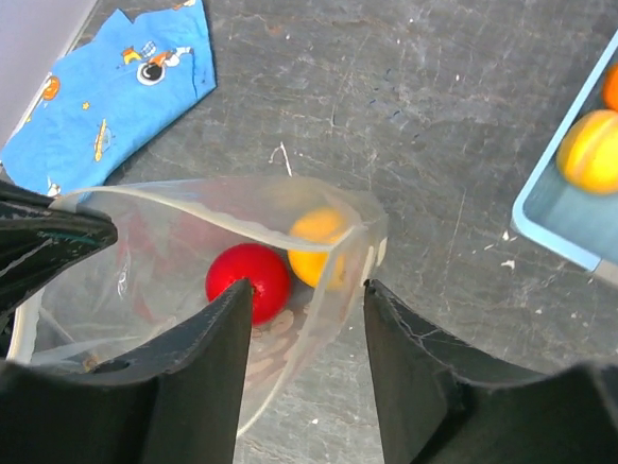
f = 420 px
Q1. Report the point-to-point distance between the spot at x=554, y=0 and the spot at x=213, y=90. Answer in cm. Roughly is fine.
A1. 36 cm

Q2. How distant is the spot at x=327, y=11 from the spot at x=547, y=40 (cm)? Roughly is fine.
A2. 22 cm

Q3. which of the spot at x=327, y=11 and the spot at x=554, y=0 does the camera see from farther away
A3. The spot at x=327, y=11

Q4. depth of the spot at x=213, y=90
Answer in cm. Roughly is fine.
A4. 48 cm

